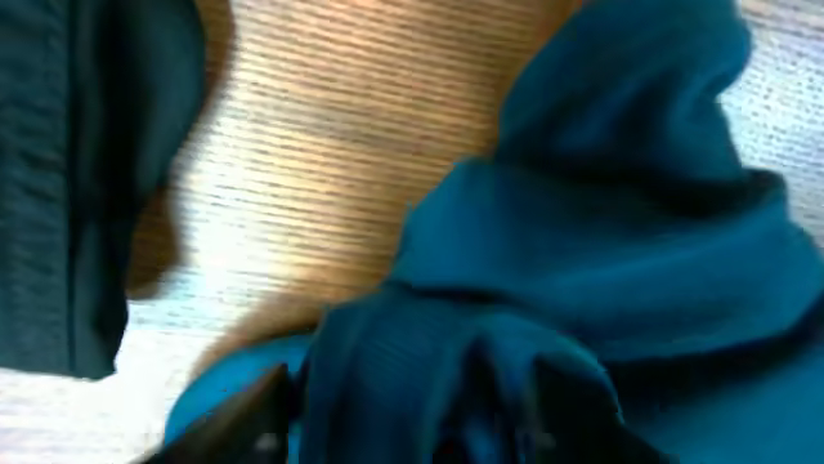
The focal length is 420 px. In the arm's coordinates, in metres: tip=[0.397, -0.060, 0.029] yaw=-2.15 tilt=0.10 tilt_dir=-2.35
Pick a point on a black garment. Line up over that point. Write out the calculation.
Black garment: pixel (101, 57)
Where the gripper would land: (398, 282)
Offset right in the image ~ -0.055 m
Offset up in the image ~ 0.066 m
Image right, in the arm's axes = (cos(yaw), sin(yaw)) = (cos(-2.15), sin(-2.15)) = (-0.547, -0.837)
Image up, in the arm's axes = (-sin(yaw), cos(yaw)) = (0.837, -0.547)
Move = offset right * image right + offset up * image up = -0.055 * (-0.547, -0.837) + 0.066 * (0.837, -0.547) = (0.085, 0.010) m
Goal = tip + move = (0.397, -0.060) + (0.085, 0.010) = (0.482, -0.050) m
Distance to move = sqrt(0.085**2 + 0.010**2) = 0.086 m
Lined up already (within 0.02 m)? 0.086 >= 0.02, so no
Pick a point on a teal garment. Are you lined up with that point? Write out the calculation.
Teal garment: pixel (608, 257)
Where the gripper would land: (398, 282)
Offset right in the image ~ 0.037 m
Offset up in the image ~ 0.033 m
Image right, in the arm's axes = (cos(yaw), sin(yaw)) = (cos(-2.15), sin(-2.15)) = (-0.547, -0.837)
Image up, in the arm's axes = (-sin(yaw), cos(yaw)) = (0.837, -0.547)
Move = offset right * image right + offset up * image up = 0.037 * (-0.547, -0.837) + 0.033 * (0.837, -0.547) = (0.007, -0.049) m
Goal = tip + move = (0.397, -0.060) + (0.007, -0.049) = (0.404, -0.109) m
Distance to move = sqrt(0.007**2 + (-0.049)**2) = 0.049 m
Lined up (within 0.02 m)? 0.049 >= 0.02, so no
